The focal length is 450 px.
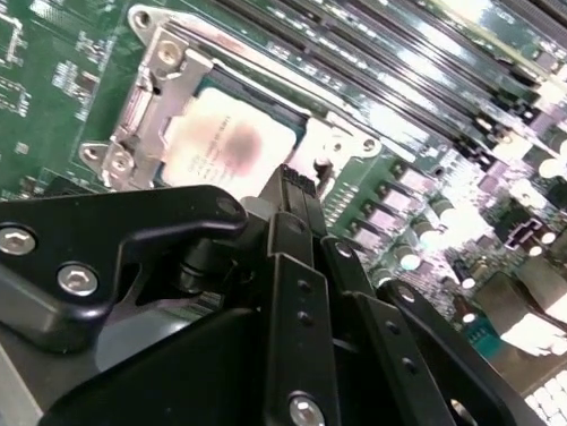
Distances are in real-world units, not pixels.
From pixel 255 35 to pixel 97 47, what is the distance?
0.183ft

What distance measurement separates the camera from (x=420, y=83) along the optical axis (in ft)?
0.543

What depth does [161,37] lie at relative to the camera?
150 millimetres

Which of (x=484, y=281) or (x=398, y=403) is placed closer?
(x=398, y=403)

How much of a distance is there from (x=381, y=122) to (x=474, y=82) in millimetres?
34

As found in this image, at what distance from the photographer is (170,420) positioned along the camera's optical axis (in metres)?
0.060

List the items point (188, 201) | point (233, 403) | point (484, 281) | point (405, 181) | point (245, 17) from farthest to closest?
point (484, 281) > point (405, 181) > point (245, 17) > point (188, 201) > point (233, 403)

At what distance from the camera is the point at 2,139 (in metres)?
0.169

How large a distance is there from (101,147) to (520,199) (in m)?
0.174

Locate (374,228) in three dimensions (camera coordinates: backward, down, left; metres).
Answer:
(-0.190, 0.007, -0.038)

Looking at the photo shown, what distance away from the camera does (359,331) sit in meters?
0.095

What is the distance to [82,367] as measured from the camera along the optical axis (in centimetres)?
6.8

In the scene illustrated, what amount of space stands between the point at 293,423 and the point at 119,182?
0.139 meters

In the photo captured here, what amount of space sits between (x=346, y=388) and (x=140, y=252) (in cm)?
4.8

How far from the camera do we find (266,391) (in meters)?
0.065

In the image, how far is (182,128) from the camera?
6.42 inches

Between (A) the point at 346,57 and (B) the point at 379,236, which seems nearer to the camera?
(A) the point at 346,57

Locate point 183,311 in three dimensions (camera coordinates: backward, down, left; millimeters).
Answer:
(-219, 49, 50)

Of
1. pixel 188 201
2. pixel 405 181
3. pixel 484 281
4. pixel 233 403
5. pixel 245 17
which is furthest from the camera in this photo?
pixel 484 281

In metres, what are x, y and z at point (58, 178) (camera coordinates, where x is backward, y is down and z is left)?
(-0.176, -0.014, 0.092)

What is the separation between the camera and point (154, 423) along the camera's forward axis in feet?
0.191

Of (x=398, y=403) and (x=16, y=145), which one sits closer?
(x=398, y=403)

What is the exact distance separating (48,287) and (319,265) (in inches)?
2.82
